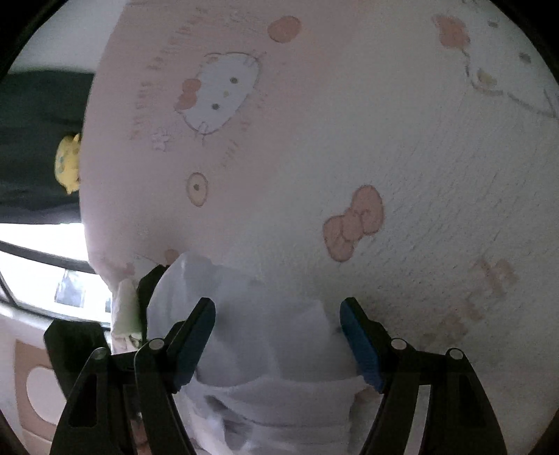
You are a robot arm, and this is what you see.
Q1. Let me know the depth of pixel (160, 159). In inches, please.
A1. 15.7 inches

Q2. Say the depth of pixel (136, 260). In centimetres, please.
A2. 59.6 centimetres

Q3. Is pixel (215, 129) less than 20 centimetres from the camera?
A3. no

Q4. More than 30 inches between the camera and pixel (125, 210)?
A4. no

